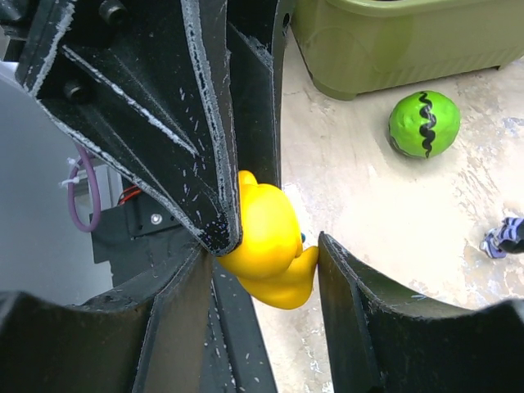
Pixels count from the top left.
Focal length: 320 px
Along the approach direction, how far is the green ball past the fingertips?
Approx. 9.0 inches
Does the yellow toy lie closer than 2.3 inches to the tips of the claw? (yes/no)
Yes
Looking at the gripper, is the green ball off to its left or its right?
Right
